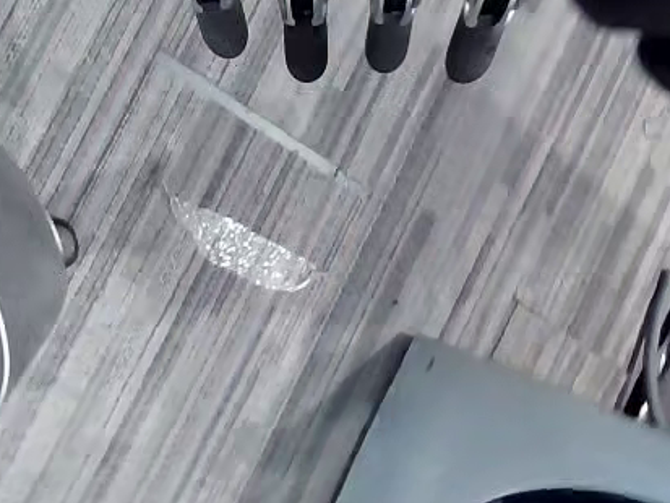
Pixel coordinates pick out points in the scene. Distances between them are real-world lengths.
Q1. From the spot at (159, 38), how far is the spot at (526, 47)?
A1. Around 586 millimetres

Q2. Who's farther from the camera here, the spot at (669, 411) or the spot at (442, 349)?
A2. The spot at (669, 411)

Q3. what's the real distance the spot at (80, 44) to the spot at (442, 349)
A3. Around 567 millimetres

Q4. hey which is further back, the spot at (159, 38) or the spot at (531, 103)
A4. The spot at (531, 103)

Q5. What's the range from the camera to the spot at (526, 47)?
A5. Around 820 millimetres

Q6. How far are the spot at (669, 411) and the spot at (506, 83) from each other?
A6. Around 630 millimetres

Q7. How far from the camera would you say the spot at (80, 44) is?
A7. Around 532 millimetres

